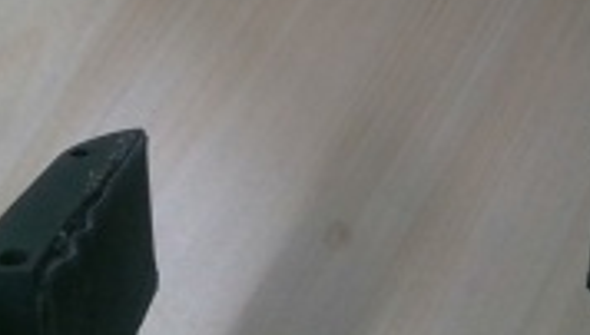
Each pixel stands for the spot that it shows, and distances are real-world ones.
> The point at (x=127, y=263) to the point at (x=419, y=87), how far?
96 millimeters
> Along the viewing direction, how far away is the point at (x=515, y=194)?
159 millimeters
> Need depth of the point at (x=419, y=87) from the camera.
167 millimeters
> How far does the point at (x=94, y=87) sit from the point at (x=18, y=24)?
26 millimeters
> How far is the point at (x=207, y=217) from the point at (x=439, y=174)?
52 millimeters
